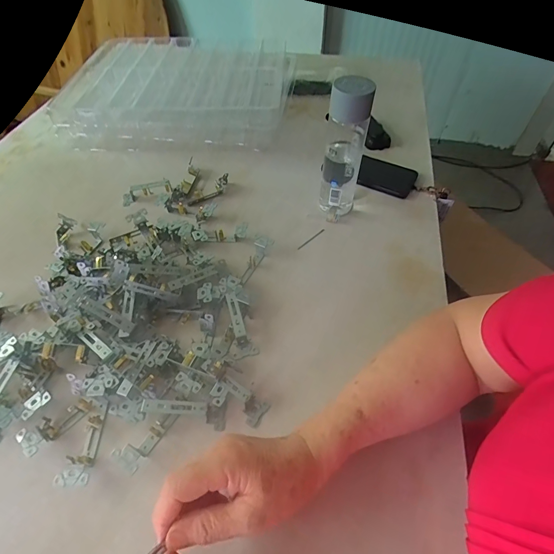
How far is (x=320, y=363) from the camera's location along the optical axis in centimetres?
41.7

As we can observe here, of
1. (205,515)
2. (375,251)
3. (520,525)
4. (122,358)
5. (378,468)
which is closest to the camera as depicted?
(520,525)

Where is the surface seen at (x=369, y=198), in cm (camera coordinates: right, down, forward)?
(16.6, -14.0, 61.3)

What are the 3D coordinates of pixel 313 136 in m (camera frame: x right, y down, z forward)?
(0.074, -0.282, 0.689)

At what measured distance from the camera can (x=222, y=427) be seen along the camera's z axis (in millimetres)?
382

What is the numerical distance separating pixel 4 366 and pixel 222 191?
0.402 meters

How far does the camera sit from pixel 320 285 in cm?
49.4

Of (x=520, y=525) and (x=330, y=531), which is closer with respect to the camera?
(x=520, y=525)

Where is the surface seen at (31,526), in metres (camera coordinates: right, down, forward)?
(-0.238, 0.242, 0.333)

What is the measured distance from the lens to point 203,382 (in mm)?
412

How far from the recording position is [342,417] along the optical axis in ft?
1.060

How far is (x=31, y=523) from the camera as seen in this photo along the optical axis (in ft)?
1.099

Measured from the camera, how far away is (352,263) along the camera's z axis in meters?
0.515

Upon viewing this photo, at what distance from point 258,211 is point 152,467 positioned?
1.334 ft

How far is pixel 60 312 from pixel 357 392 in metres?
0.392

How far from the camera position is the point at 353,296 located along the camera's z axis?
47.9 centimetres

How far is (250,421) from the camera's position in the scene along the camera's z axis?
1.251 feet

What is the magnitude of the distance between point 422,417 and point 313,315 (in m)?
0.175

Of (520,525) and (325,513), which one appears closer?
(520,525)

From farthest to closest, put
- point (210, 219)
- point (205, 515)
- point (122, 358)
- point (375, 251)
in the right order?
point (210, 219)
point (375, 251)
point (122, 358)
point (205, 515)

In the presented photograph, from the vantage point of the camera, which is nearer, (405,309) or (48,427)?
(48,427)

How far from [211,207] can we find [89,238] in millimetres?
202

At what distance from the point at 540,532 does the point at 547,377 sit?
0.098 metres
